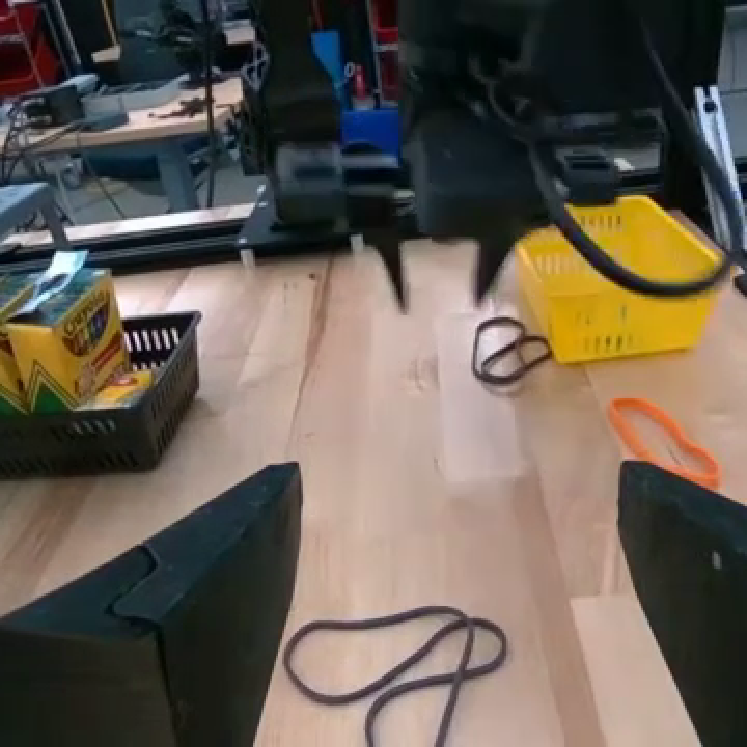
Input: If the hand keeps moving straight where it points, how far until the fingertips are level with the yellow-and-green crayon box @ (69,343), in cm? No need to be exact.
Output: 25 cm.
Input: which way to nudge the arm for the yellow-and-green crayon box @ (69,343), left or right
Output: Left.
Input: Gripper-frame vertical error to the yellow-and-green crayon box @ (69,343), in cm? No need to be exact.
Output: 5 cm down.
